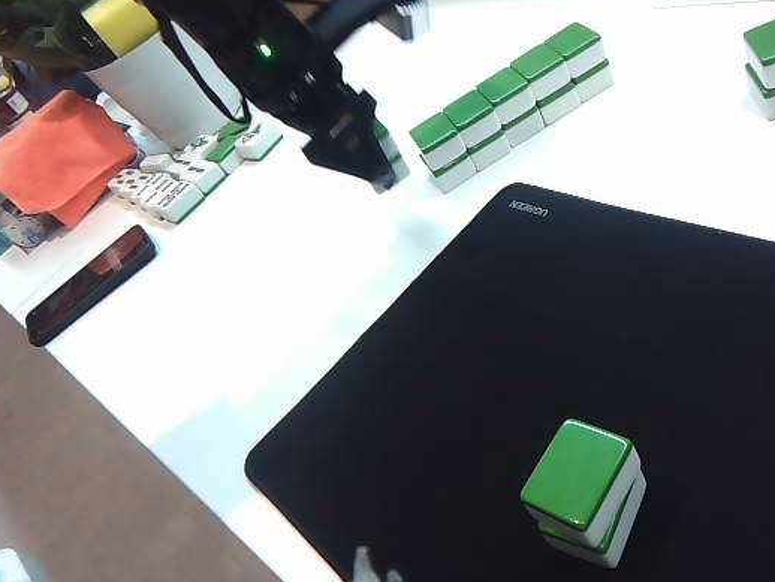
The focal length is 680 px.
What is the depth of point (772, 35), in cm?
43.1
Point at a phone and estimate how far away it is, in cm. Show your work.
Position in the image: (89, 282)
Edges: (29, 337), (149, 238)
Apparent size = sqrt((149 - 29)^2 + (337 - 238)^2) = 156 px
True size: about 15.5 cm
Distance from the camera = focal length * true size / apparent size = 680 * 15.5 / 156 = 67.6 cm
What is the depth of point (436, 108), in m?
0.663
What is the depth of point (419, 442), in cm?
39.3
